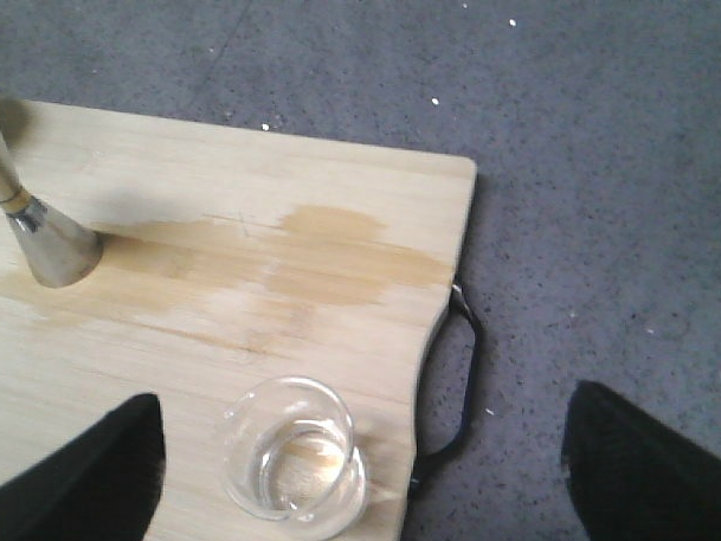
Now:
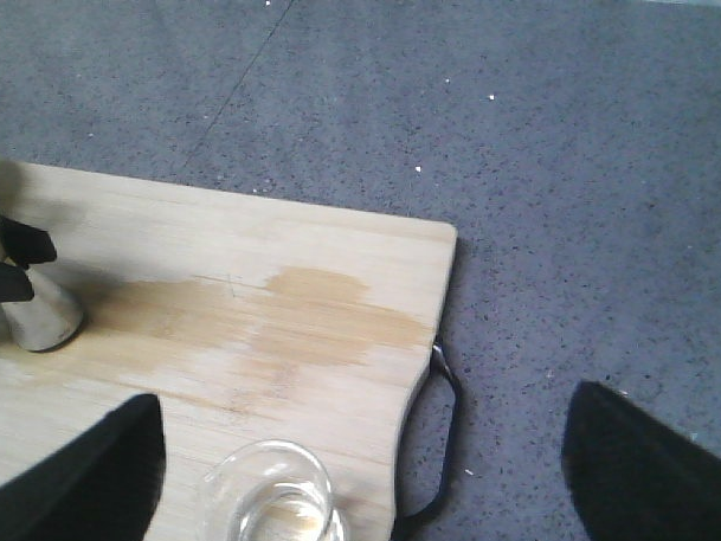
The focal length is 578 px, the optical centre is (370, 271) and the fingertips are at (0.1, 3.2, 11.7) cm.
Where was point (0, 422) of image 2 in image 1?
[19, 362]
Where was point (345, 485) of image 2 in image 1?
[364, 424]
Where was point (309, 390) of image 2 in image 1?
[326, 330]
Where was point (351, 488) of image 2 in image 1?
[370, 426]
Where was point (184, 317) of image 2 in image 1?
[197, 257]
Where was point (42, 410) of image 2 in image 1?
[60, 351]
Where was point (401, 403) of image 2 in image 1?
[421, 343]
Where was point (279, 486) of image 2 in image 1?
[298, 423]
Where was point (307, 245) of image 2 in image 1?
[320, 182]
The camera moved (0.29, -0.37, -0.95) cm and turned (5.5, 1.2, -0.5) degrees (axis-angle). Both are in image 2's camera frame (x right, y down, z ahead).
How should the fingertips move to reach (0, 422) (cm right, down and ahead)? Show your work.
Match in image 1: (19, 362)
Lens distortion: small
With the camera's turn undone = (19, 362) rotated by (-5.5, -1.2, 0.5) degrees = (-6, 418)
Parallax in x = -6 − 0 = -6 px, too small to triangulate
Estimated depth ≈ 30.0 cm
Right of the camera ≈ -19.0 cm
Down from the camera ≈ 7.7 cm
From the fingertips = (right, down, depth) − fingertips = (-19.0, 7.7, 30.0) − (0.1, 3.2, 11.7) = (-19.1, 4.5, 18.3) cm
Would closing now pinch that exact spot? no
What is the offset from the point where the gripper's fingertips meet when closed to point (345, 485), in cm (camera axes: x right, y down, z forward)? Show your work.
Match in image 1: (364, 424)
Lens distortion: small
With the camera's turn undone = (364, 424) rotated by (-5.5, -1.2, 0.5) degrees = (350, 485)
Parallax in x = 350 − 345 = 5 px, too small to triangulate
Estimated depth ≈ 26.7 cm
Right of the camera = (x − centre x) × depth ÷ focal length = (345 − 370) × 26.7 ÷ 578 = -1.2 cm
Down from the camera = (y − centre y) × depth ÷ focal length = (485 − 271) × 26.7 ÷ 578 = 9.9 cm
From the fingertips = (right, down, depth) − fingertips = (-1.2, 9.9, 26.7) − (0.1, 3.2, 11.7) = (-1.3, 6.7, 15.0) cm
Would closing now pinch that exact spot? no
